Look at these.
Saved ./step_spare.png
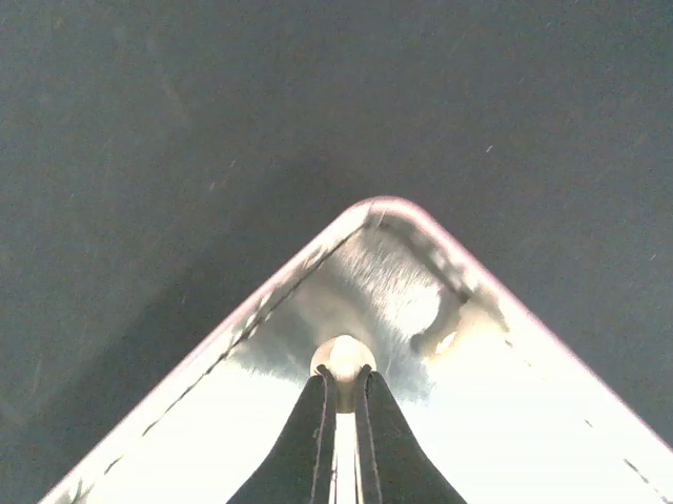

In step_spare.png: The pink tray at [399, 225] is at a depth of 13.9 cm.
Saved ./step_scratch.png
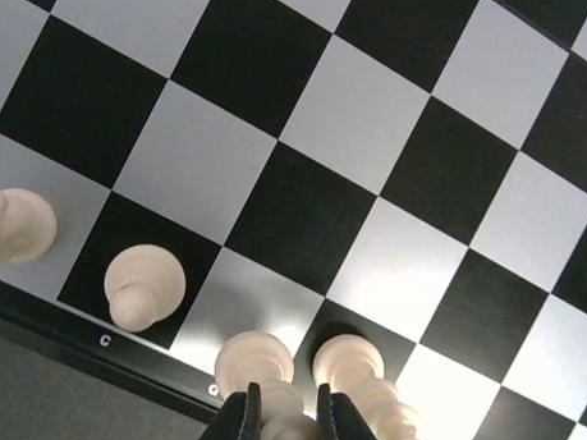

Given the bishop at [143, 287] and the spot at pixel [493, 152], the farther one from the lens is the spot at pixel [493, 152].
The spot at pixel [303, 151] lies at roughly 13.4 cm from the camera.
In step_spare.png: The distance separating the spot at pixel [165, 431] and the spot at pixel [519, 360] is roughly 12.0 cm.
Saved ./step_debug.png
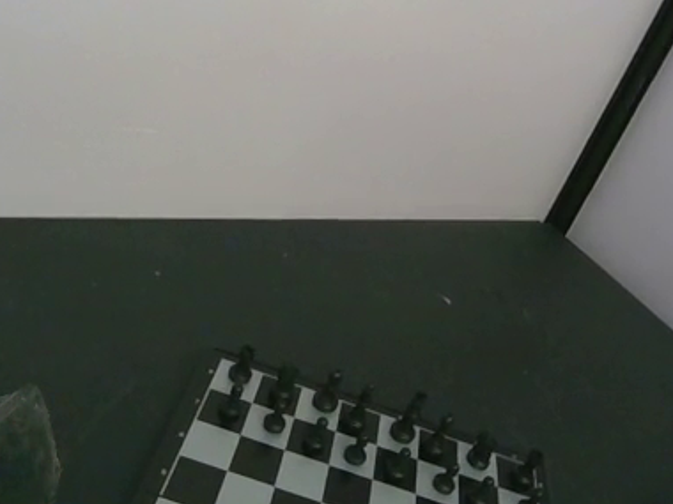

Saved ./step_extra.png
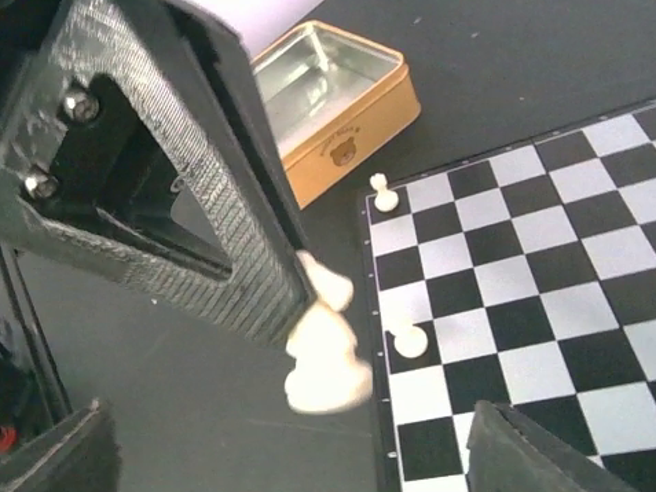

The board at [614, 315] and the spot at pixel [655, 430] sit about 6.3 cm from each other.
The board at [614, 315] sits 30.4 cm from the camera.
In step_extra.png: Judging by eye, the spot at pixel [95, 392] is 43.6 cm from the camera.
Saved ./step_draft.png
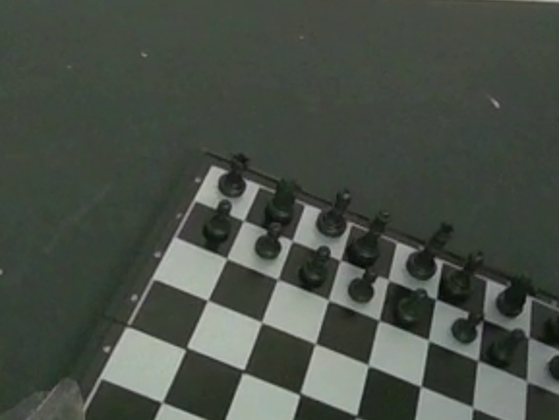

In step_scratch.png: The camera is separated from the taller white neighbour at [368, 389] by 11.3 cm.
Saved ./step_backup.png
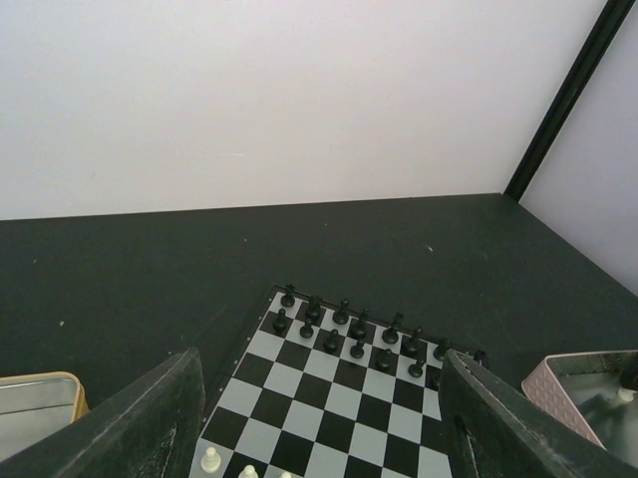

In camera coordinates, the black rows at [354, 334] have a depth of 44.7 cm.
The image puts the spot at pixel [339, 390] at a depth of 39.1 cm.
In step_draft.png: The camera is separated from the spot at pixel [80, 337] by 39.9 cm.
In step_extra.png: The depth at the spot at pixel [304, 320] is 10.5 cm.
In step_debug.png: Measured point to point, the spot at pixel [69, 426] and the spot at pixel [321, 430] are 16.4 cm apart.
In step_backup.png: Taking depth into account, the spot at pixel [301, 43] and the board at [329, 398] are 45.4 cm apart.
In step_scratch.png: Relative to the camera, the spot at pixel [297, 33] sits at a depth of 13.2 cm.
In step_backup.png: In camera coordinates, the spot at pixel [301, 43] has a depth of 53.4 cm.
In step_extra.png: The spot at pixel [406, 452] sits 29.7 cm from the camera.
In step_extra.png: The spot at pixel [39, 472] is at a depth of 6.5 cm.
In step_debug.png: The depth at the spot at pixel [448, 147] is 84.5 cm.
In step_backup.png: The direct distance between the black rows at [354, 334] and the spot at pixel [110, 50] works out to 44.2 cm.
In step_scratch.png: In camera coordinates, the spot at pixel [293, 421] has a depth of 8.8 cm.
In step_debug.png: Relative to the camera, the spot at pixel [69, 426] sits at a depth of 46.2 cm.
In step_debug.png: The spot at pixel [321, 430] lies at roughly 49.5 cm from the camera.
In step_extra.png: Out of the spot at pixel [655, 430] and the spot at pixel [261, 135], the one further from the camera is the spot at pixel [655, 430].
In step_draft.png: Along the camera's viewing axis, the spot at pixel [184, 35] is 58.2 cm out.
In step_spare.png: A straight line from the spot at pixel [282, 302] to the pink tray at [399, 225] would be 4.7 cm long.
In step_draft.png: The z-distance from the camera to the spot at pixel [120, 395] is 36.9 cm.
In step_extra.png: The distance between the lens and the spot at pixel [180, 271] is 10.9 cm.
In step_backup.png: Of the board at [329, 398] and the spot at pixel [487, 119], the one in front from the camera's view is the board at [329, 398].
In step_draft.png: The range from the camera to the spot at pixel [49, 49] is 53.1 cm.
